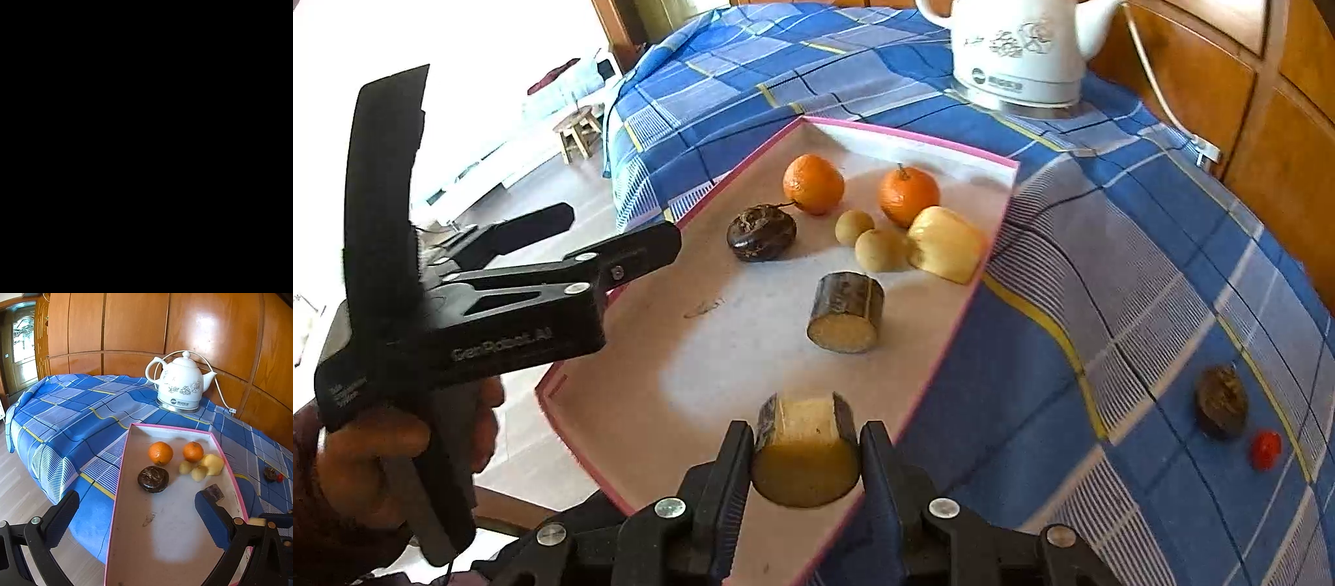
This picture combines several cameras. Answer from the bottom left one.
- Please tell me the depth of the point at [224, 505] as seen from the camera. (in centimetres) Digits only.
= 18.5
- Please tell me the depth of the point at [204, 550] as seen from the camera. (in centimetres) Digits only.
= 12.8
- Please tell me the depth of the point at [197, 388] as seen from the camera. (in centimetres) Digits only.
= 38.7
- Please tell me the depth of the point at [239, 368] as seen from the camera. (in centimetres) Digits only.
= 41.0
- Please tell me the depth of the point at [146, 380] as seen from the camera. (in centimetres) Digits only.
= 65.2
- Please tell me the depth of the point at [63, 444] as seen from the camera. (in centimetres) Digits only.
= 25.4
